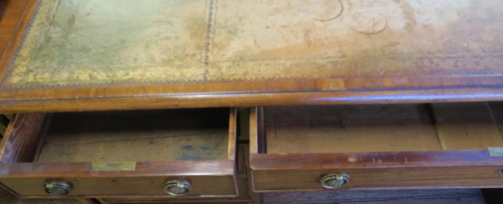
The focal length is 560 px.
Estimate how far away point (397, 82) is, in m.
1.009
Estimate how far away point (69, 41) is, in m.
1.133
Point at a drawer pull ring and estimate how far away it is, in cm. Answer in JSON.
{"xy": [335, 180], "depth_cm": 98.0}
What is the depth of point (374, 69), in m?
1.031
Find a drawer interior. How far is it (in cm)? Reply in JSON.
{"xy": [136, 137], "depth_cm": 114.0}
